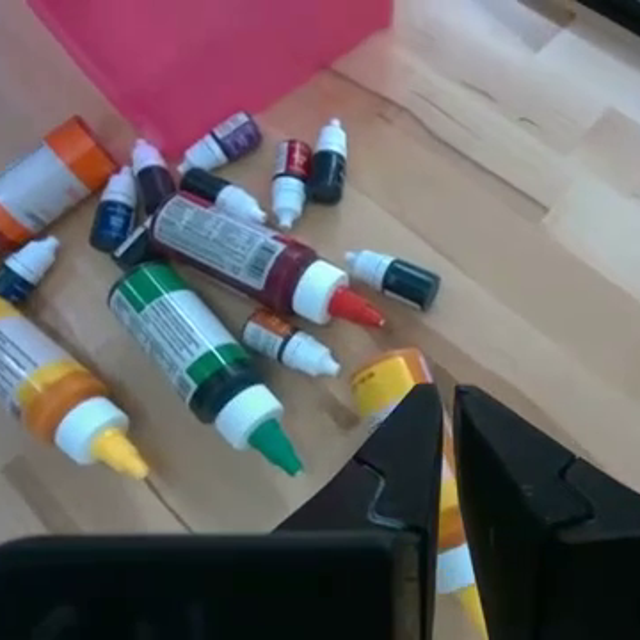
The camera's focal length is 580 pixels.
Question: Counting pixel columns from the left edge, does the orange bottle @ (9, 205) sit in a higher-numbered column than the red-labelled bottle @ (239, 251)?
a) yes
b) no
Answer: b

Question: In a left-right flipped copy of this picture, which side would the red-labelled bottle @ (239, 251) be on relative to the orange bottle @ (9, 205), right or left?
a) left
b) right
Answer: a

